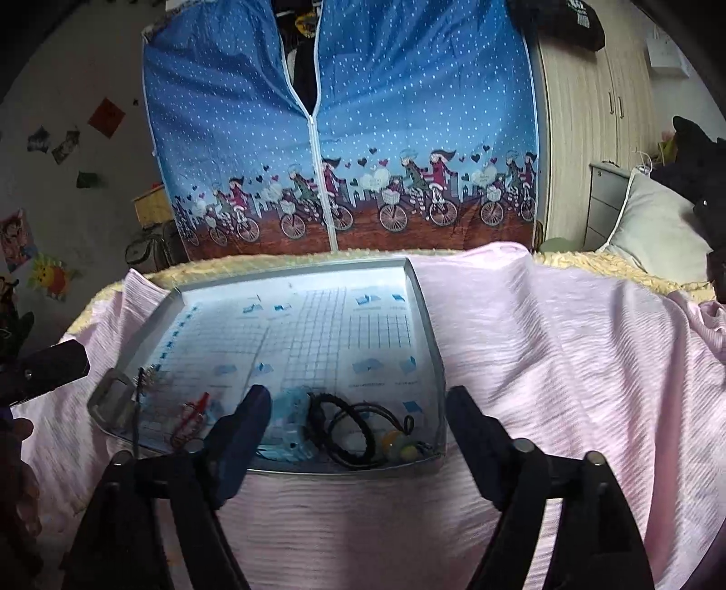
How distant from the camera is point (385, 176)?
32.05 inches

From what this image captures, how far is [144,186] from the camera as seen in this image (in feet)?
5.607

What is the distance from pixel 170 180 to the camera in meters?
0.914

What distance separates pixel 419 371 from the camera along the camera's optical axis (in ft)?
0.778

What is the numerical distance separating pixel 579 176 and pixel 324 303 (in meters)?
1.108

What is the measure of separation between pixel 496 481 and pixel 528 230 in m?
1.106

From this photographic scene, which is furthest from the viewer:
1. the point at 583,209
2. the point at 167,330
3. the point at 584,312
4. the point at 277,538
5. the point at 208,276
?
the point at 583,209

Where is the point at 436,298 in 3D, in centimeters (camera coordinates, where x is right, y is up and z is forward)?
(8.9, 2.1, 30.9)

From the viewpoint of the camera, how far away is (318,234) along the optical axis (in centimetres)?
99.0

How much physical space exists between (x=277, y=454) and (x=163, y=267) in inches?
52.63

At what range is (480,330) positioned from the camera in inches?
10.17

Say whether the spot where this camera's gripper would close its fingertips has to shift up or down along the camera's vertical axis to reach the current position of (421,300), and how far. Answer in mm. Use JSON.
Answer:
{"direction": "up", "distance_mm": 52}

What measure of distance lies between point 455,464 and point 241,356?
0.228 metres

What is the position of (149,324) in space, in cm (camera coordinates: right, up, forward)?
(-28.8, -1.1, 30.7)

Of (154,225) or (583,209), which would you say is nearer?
(583,209)

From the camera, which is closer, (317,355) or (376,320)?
(317,355)

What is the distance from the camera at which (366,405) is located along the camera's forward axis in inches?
8.50

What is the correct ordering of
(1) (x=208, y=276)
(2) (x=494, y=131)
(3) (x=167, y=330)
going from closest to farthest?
(3) (x=167, y=330) < (1) (x=208, y=276) < (2) (x=494, y=131)

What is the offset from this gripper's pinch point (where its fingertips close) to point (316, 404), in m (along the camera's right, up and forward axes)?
(-0.030, -0.024, 0.056)

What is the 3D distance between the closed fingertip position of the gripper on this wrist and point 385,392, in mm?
101

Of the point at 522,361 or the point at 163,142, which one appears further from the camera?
the point at 163,142

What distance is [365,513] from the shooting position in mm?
145

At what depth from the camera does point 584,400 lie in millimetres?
159

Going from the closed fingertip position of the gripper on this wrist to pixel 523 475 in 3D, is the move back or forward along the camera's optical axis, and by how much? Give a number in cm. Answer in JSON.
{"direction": "back", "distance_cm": 7.4}

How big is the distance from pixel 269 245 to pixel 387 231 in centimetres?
45.8

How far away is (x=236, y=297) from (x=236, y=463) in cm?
32.9

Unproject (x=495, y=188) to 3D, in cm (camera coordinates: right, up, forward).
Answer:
(46.7, 43.5, 79.4)
